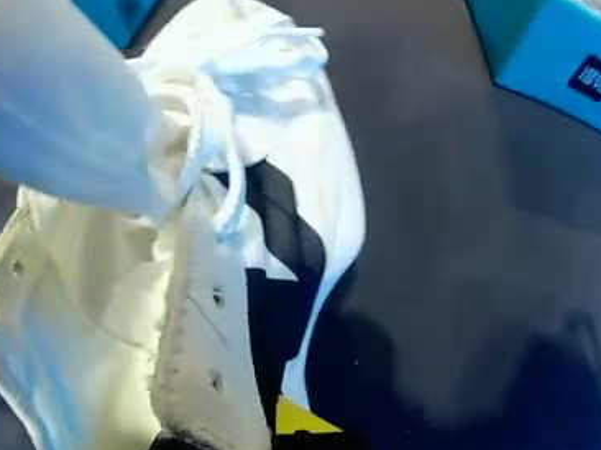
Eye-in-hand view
What is the depth value of the surface at column 421, row 68?
about 31cm

Work out how far the surface at column 483, row 253 is from the camera's viewpoint.
about 25cm

Is the surface at column 465, row 178 less than 20cm from the camera? True or false?
false

Which one is more in the foreground, the surface at column 488, row 368 or the surface at column 480, row 163?
the surface at column 488, row 368

Could you estimate how far the surface at column 365, row 173 is from the camera?
about 27cm

Guess how far the surface at column 544, row 188 is from the lens.
about 27cm

